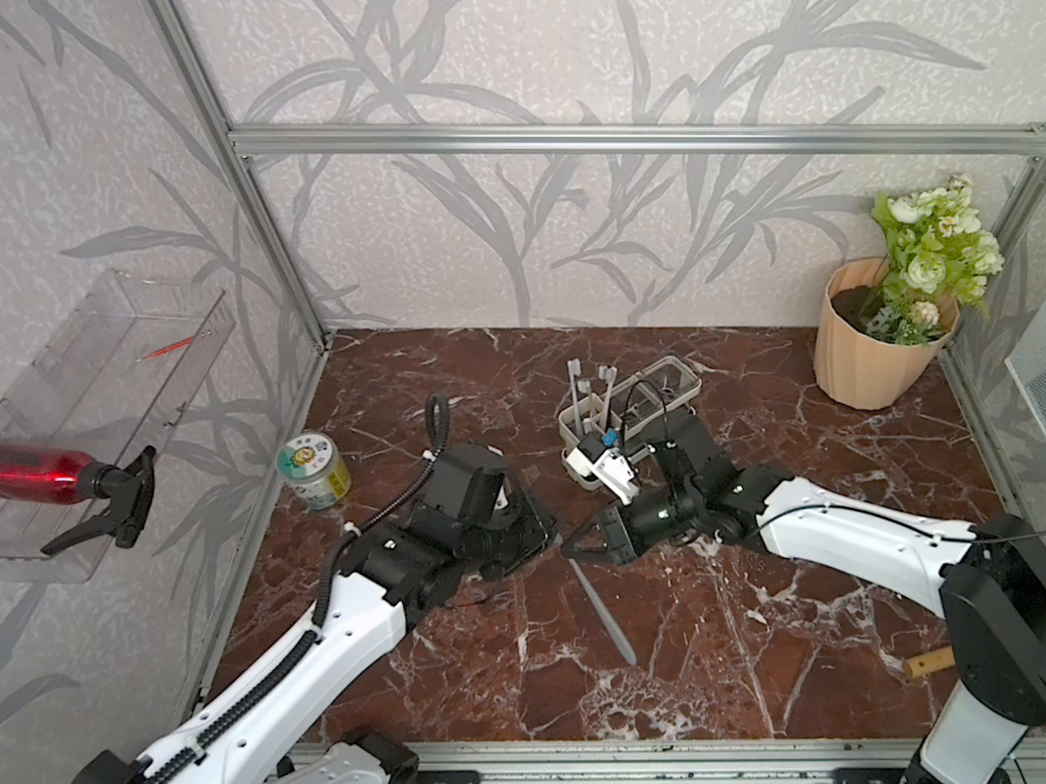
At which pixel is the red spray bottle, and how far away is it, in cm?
(43, 474), 55.6 cm
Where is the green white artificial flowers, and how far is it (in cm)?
(940, 256), 93.3 cm
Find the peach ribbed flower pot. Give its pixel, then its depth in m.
(860, 368), 1.029 m
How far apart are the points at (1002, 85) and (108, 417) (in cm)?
122.3
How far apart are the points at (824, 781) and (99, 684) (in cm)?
83.9
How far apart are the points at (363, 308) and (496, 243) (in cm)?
29.7
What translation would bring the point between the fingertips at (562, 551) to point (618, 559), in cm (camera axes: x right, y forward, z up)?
6.5, -7.1, 0.8
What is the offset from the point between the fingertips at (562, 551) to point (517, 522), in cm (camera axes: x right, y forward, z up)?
-4.2, -8.5, 5.1
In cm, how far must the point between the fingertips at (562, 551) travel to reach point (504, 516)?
12.2
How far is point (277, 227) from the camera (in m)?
1.072
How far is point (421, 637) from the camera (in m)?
0.878
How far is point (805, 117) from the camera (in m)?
0.965
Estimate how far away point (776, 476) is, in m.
0.647
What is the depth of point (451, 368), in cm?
118.2
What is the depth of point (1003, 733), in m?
0.536
